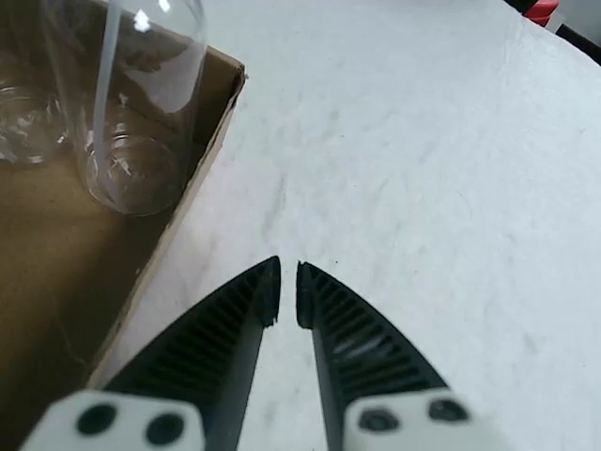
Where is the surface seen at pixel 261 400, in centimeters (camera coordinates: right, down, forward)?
(-1.9, 6.8, 16.6)

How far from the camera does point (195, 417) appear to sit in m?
0.073

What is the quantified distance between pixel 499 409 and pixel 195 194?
17.4cm

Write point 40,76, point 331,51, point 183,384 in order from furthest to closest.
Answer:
point 331,51, point 40,76, point 183,384

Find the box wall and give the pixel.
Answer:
(188,197)

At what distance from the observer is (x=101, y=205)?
0.177 m

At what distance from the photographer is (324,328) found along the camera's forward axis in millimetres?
103

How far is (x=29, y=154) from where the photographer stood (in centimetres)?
17.3

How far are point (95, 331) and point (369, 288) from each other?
119mm

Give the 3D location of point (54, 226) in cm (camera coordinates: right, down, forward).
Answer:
(-10.0, 0.0, 16.6)

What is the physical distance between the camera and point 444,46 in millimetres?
332

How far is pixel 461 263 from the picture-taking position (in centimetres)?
23.4

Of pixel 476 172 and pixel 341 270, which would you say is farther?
pixel 476 172

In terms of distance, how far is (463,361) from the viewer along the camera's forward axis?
0.676 ft

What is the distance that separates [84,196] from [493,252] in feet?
0.700

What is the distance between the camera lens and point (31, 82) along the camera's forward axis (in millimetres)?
181

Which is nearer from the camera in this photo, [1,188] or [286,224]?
[1,188]

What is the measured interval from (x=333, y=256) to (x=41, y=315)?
122 mm
